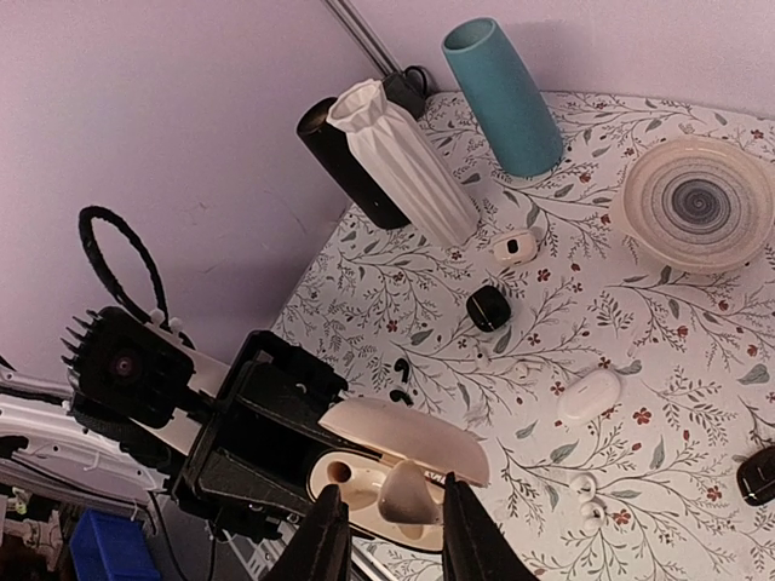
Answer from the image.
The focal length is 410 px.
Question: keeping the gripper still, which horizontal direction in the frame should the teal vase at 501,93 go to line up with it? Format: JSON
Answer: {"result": "left"}

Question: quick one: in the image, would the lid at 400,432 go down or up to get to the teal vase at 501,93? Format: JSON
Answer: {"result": "up"}

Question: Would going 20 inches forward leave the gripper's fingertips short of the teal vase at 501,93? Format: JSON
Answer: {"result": false}

